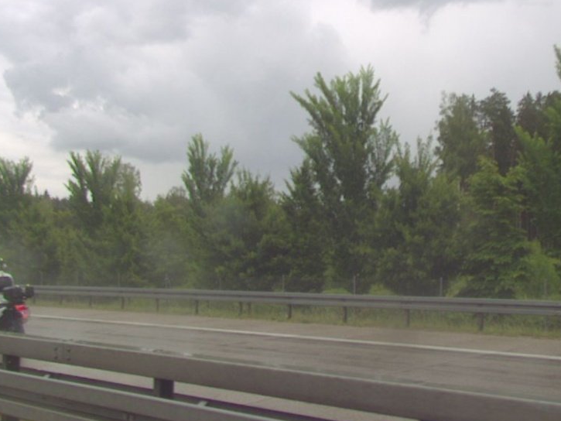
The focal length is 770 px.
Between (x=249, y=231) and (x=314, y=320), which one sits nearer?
(x=314, y=320)

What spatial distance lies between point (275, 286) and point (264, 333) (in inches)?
353

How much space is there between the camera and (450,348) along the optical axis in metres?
13.9

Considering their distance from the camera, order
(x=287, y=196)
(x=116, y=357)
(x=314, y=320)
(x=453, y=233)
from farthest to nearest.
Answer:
(x=287, y=196) > (x=453, y=233) > (x=314, y=320) > (x=116, y=357)

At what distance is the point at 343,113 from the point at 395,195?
3.37 m

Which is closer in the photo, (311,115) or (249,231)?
(311,115)

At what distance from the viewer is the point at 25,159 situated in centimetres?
3949

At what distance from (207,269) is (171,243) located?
249 centimetres

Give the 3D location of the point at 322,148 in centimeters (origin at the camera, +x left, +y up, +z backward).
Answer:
(-128, 178, -2305)

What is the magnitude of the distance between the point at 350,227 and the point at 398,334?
7299 mm

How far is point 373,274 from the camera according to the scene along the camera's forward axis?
936 inches

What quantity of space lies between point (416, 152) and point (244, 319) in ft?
22.3

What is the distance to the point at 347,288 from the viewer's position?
24121 millimetres

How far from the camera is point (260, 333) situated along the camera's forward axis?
17.4 meters

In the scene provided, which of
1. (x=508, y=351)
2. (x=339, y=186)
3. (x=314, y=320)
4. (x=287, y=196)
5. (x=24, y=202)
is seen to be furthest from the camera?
(x=24, y=202)

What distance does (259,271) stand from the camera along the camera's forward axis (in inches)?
1062

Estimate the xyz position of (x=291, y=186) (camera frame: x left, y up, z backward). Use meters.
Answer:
(-0.40, 0.76, -26.19)

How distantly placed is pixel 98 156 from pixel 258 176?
9.95 metres

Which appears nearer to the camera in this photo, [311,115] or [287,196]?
[311,115]

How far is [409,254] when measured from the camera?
75.0ft

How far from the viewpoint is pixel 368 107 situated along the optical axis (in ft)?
79.7

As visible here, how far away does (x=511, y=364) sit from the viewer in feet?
38.5

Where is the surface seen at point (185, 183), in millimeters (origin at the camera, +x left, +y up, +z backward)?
(3506, 977, -29149)
